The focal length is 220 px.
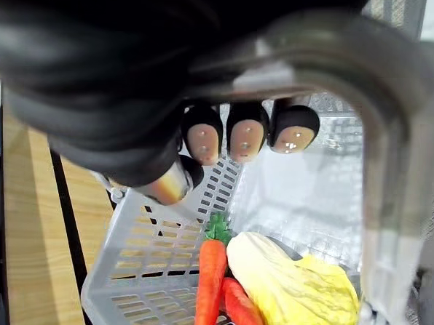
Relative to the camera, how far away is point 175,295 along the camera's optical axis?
0.856 feet

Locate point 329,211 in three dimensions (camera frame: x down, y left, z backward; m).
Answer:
(0.063, -0.143, -0.289)

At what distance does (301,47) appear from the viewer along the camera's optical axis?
0.171 ft

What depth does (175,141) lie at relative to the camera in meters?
0.08

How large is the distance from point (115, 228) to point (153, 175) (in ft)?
0.59

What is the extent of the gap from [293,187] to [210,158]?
0.816 ft

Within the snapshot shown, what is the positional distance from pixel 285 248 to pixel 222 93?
278mm

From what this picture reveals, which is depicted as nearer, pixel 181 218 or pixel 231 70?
pixel 231 70

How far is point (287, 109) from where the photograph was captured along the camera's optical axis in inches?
3.74

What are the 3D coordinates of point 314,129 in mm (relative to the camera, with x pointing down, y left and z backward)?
(-13, -40, -94)

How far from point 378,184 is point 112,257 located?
9.68 inches

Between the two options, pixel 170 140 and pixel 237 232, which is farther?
pixel 237 232

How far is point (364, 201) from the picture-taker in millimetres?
72

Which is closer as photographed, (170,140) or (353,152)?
(170,140)

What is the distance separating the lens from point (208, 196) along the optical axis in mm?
324

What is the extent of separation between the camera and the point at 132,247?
0.24 m

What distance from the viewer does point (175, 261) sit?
0.29 m
